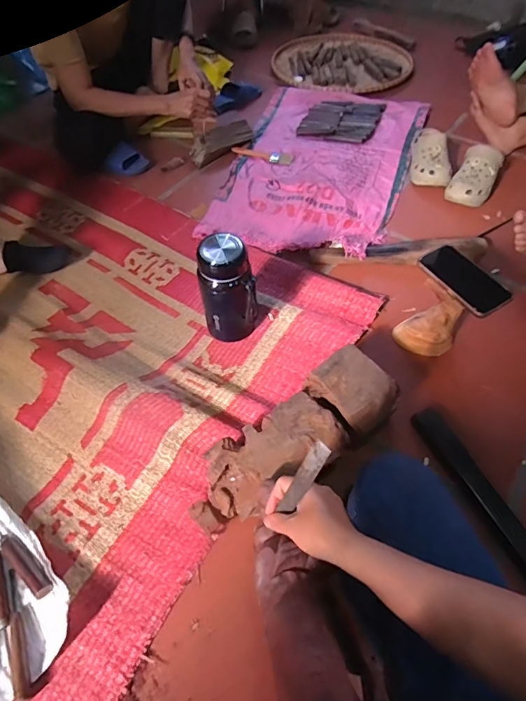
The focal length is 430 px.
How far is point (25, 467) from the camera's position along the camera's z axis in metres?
0.733

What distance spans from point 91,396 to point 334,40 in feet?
5.361

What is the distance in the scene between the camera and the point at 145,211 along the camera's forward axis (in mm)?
1107

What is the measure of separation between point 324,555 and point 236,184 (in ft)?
3.178

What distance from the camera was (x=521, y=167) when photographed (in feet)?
3.900

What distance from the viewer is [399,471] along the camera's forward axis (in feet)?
1.910

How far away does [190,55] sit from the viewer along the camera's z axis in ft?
4.134

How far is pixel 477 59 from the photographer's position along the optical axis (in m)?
1.065

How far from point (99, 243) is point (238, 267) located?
0.475 m

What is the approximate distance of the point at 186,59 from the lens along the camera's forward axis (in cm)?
126.4

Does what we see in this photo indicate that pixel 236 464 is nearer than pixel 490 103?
Yes

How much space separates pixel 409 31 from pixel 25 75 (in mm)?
1445

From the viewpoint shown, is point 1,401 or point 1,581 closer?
point 1,581

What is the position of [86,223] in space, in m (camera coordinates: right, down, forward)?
(-0.448, -0.322, 1.082)

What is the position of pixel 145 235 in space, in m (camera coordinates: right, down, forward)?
(-0.288, -0.283, 1.048)

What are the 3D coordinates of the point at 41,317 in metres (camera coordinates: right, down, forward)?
(-0.464, -0.070, 0.894)

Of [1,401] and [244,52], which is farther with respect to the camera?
[244,52]

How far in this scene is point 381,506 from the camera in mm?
546

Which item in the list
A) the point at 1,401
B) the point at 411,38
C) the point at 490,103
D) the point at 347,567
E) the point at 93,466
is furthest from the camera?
the point at 411,38

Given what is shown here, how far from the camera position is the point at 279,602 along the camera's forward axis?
18.50 inches

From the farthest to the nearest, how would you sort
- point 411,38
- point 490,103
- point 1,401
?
1. point 411,38
2. point 490,103
3. point 1,401

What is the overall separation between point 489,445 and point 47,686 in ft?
2.540

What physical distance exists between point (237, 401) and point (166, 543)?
260 millimetres
